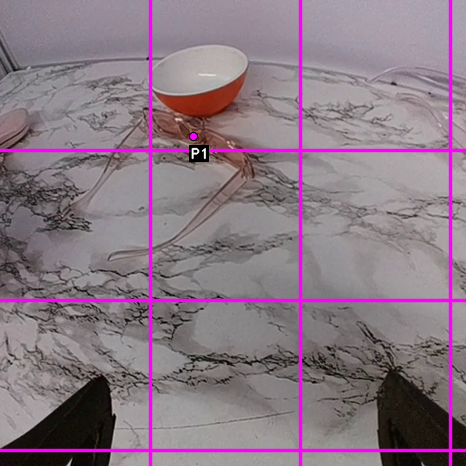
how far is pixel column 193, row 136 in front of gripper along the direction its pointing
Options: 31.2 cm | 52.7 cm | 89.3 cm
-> 31.2 cm
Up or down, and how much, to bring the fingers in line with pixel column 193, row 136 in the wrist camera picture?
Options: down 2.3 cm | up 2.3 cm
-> up 2.3 cm
